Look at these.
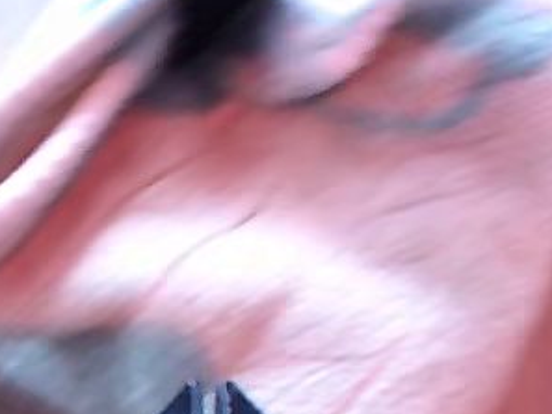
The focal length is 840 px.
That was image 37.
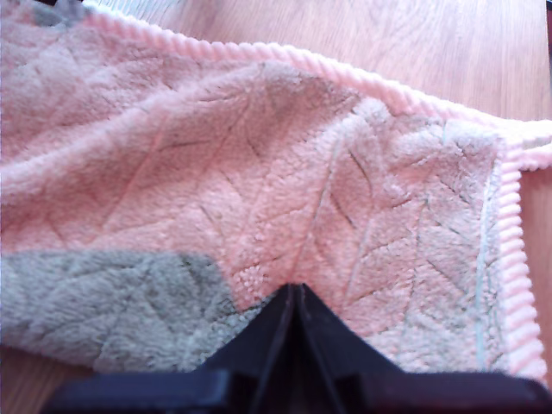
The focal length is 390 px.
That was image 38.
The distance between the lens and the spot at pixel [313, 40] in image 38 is one hundred ninety-one millimetres.
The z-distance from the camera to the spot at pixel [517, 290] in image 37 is two hundred eight millimetres.
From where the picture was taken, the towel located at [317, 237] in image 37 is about two hundred ten millimetres away.
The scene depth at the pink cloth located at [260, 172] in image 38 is one hundred forty-three millimetres.
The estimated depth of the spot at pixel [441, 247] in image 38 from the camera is one hundred thirty-nine millimetres.
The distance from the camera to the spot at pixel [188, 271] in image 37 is two hundred three millimetres.
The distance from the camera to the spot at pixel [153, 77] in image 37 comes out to two hundred twenty-two millimetres.
